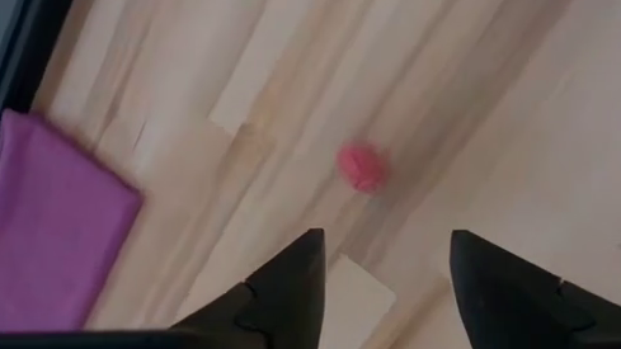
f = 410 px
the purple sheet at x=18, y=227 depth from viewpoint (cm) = 32.1
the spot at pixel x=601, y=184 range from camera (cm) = 18.9
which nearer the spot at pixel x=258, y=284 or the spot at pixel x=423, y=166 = spot at pixel x=258, y=284
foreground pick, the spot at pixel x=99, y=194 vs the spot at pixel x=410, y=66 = spot at pixel x=410, y=66
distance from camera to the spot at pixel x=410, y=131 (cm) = 22.1
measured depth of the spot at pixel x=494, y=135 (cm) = 20.5
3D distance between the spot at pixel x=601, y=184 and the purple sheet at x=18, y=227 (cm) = 38.2
